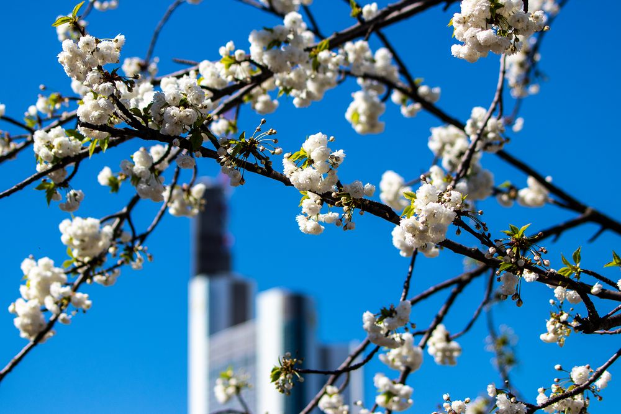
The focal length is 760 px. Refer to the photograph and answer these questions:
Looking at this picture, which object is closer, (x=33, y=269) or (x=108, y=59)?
(x=108, y=59)

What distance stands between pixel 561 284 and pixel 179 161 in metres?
1.48

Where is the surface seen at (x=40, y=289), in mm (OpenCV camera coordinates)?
(-1397, 428, 3930)

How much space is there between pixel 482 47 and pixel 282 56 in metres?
1.49

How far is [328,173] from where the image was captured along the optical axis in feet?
8.99

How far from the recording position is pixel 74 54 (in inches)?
117

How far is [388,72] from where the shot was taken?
239 inches

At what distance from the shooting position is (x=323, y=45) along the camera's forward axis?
14.5 ft

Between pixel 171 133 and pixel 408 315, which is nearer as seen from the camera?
pixel 171 133

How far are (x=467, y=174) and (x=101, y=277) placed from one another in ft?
8.88

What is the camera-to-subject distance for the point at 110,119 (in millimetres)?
2967

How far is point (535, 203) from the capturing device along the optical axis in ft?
19.7

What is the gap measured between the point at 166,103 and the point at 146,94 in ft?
1.09

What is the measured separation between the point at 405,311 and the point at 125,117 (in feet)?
4.83

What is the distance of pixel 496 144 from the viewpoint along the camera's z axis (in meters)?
5.10

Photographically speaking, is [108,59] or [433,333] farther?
[433,333]

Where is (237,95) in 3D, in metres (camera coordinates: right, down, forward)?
(-0.40, -0.61, 4.16)

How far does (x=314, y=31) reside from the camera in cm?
480

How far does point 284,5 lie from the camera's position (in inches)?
218

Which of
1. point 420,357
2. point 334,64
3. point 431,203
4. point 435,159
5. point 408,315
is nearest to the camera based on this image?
point 431,203

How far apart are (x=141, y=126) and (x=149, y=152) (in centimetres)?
161

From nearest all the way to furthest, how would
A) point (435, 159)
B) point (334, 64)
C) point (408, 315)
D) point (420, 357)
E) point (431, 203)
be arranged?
1. point (431, 203)
2. point (408, 315)
3. point (420, 357)
4. point (334, 64)
5. point (435, 159)

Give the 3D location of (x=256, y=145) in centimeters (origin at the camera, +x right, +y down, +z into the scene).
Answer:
(-19, -22, 272)
